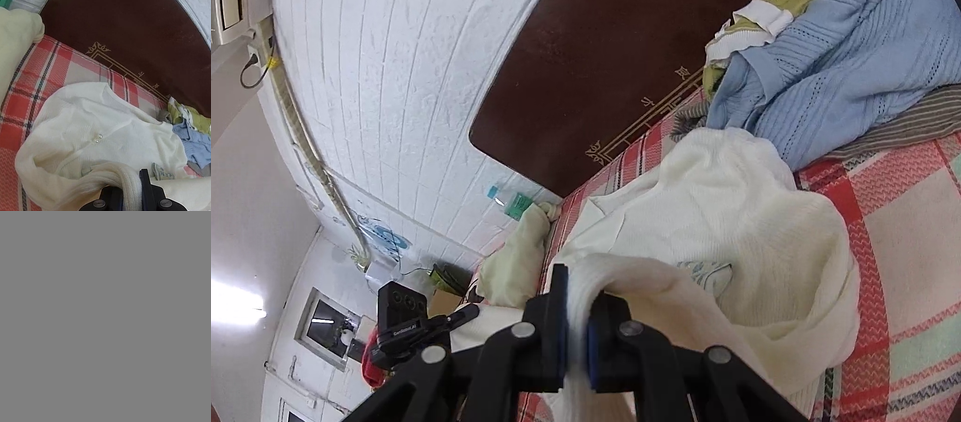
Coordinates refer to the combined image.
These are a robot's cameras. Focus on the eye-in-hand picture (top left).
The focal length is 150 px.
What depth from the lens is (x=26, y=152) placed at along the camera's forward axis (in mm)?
157

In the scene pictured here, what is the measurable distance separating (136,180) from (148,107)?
0.340 metres

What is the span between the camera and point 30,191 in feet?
0.458

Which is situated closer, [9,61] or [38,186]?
[38,186]

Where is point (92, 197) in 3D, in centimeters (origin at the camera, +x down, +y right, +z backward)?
(6.8, -1.3, -10.2)

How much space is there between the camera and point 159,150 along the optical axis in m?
0.337

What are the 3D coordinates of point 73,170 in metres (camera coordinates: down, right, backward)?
(0.086, -0.045, -0.192)

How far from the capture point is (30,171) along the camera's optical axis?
13.7 cm

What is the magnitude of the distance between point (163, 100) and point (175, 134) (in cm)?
15.9

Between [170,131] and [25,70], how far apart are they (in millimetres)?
344

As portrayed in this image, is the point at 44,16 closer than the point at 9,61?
No

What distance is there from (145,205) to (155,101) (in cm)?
41.5

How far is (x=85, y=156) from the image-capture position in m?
0.211

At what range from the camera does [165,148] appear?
0.344 meters

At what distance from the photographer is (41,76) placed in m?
0.243

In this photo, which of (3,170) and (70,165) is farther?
(70,165)

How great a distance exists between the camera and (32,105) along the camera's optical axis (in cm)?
21.1
